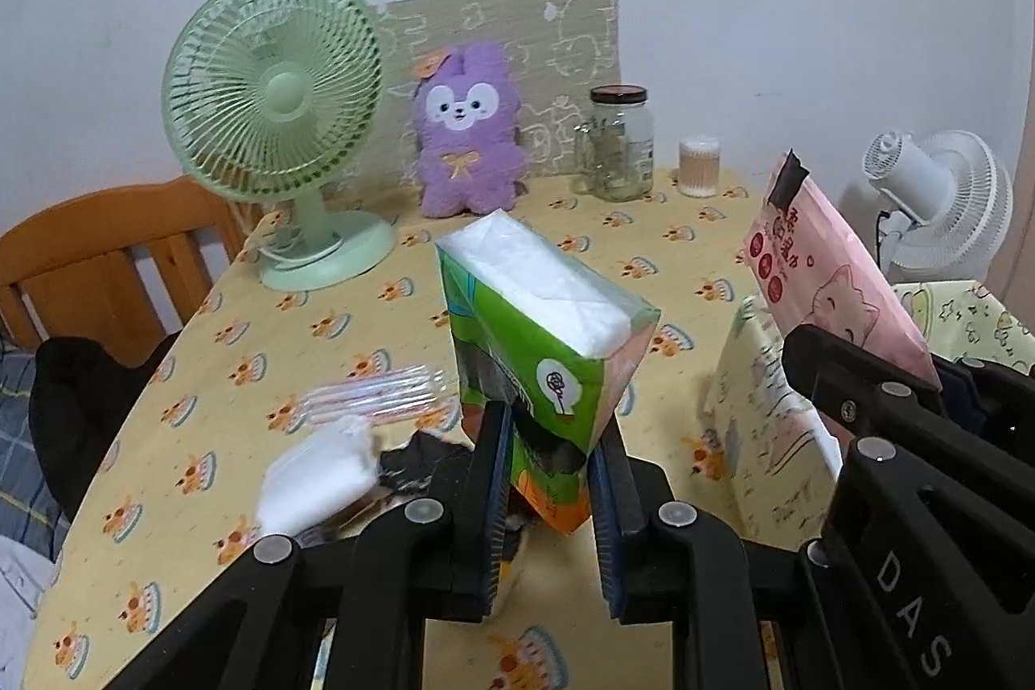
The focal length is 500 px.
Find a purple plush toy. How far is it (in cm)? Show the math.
Location: (464, 109)
Edge pixels: (419, 133), (515, 125)
Size in the image = √((515 − 419)² + (133 − 125)²) = 96 px
Actual size ≈ 12.0 cm
Depth = focal length × actual size ÷ size in the image = 500 × 12.0 ÷ 96 = 62.5 cm
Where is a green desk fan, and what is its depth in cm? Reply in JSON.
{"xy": [272, 80], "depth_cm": 34.0}
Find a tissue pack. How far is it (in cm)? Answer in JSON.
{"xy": [548, 338], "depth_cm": 9.1}
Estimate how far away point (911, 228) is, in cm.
65.8
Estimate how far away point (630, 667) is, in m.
0.175
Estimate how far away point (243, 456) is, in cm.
29.3
